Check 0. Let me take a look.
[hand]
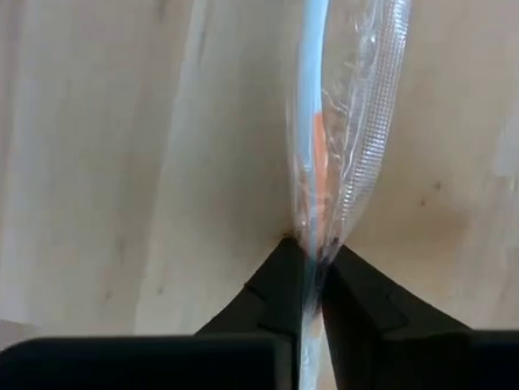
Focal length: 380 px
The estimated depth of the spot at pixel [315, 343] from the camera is 11.3 cm.
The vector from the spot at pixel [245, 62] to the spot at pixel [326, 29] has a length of 2.3 cm.
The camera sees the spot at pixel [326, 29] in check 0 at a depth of 9.8 cm.
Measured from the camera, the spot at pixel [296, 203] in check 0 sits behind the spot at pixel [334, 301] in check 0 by 2.3 cm.
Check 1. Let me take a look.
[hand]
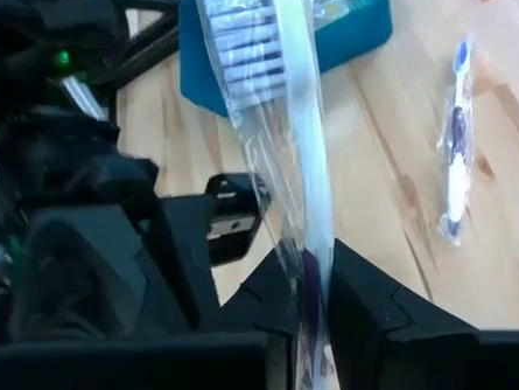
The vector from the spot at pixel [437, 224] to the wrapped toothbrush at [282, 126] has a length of 27.3 cm.
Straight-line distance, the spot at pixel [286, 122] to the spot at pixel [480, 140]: 29.8 cm.
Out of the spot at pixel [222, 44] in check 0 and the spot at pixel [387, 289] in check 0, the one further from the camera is the spot at pixel [222, 44] in check 0.
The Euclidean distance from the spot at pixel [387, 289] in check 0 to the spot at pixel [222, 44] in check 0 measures 7.4 cm.
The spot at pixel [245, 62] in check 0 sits 10.2 cm from the camera.
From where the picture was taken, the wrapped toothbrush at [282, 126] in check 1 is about 9.7 cm away.
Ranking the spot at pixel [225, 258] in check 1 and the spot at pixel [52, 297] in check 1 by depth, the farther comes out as the spot at pixel [225, 258] in check 1.
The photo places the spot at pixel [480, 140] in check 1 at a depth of 32.4 cm.
